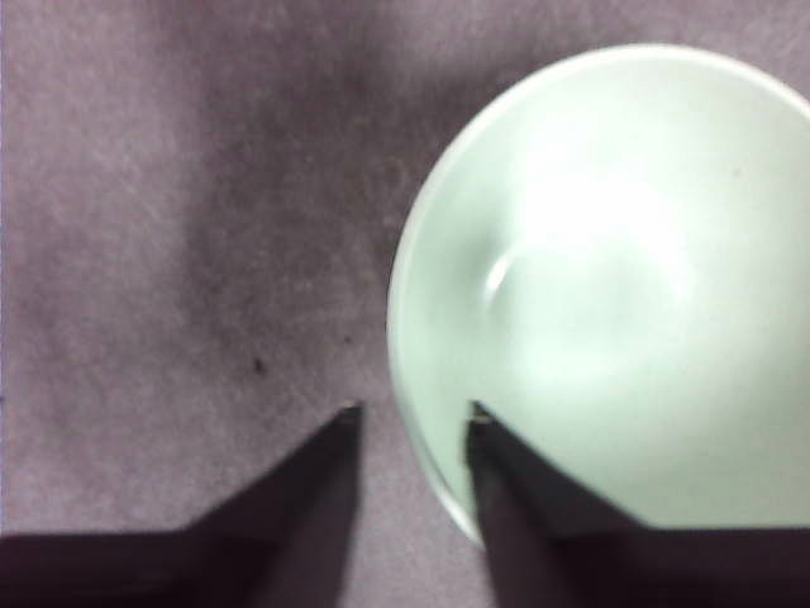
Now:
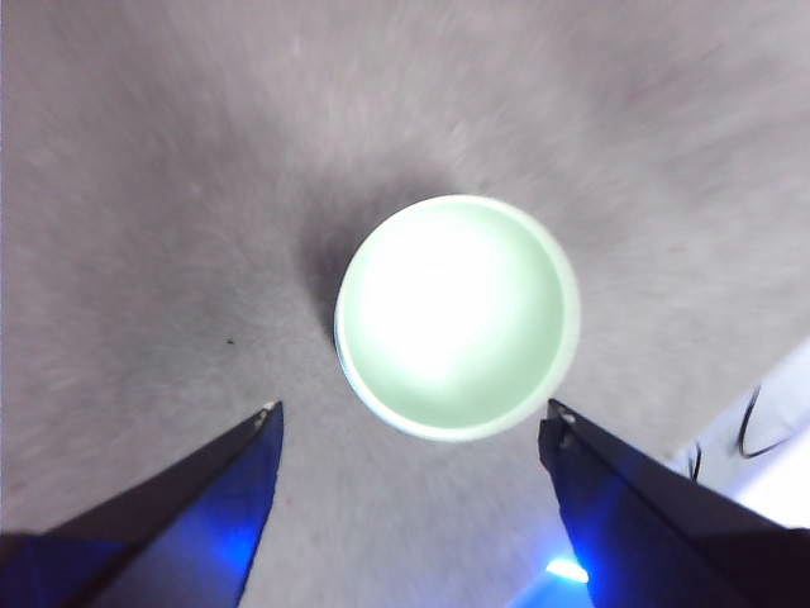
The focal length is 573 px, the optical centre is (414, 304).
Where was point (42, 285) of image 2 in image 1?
[430, 29]
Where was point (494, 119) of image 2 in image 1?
out of view
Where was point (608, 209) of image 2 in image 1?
out of view
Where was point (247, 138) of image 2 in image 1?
out of view
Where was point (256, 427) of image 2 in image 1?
on the gripper
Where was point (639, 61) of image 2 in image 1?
out of view
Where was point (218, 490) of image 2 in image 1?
on the gripper
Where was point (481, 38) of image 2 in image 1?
out of view
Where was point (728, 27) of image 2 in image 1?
out of view
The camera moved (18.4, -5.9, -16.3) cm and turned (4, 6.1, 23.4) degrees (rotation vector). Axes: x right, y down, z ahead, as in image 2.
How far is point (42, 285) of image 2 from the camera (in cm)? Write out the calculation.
Match in image 1: (430, 29)
Lens distortion: small
Without the rotation = (430, 29) rotated by (-4, -6.1, -23.4) degrees = (270, 101)
Parallax in x = 270 - 42 = 228 px
Pixels from centre = 270 - 414 = -144 px
Depth = (focal length × move right - pixels from centre × move ahead) / parallax = (573 × 18.4 - (-144) × (-16.3)) / 228 = (10543.2 - 2347.2) / 228 = 8196 / 228 = 35.9 cm
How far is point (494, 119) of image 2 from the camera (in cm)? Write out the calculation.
Match in image 1: out of view, so can't triangulate
Estimated depth ≈ 45.5 cm
